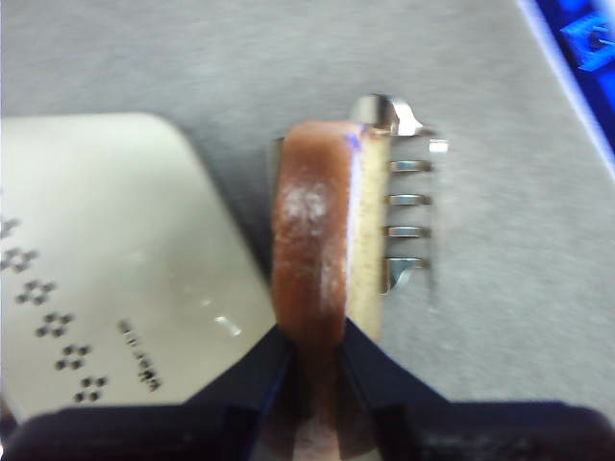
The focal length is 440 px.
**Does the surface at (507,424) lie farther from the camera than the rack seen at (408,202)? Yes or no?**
no

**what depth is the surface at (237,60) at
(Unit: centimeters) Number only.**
26.2

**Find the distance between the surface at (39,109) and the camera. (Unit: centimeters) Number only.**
33.1

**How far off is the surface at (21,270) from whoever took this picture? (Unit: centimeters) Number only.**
15.6

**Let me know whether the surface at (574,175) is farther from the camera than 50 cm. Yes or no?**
no

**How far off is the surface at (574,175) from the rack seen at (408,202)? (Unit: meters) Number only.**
0.080

